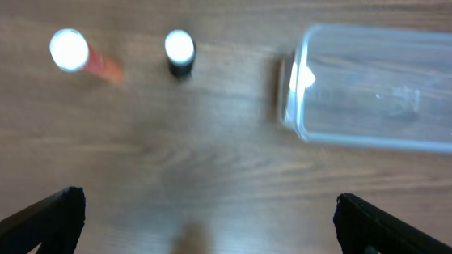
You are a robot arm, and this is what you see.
Question: Scanning this image left to right, as in English, would you reach the container near [373, 79] before or after the centre?
Answer: after

Question: Bucketing x into two bins where bin 0 is the right half, which does the container near [373, 79] fall in, column 0 or column 1?
Answer: column 0

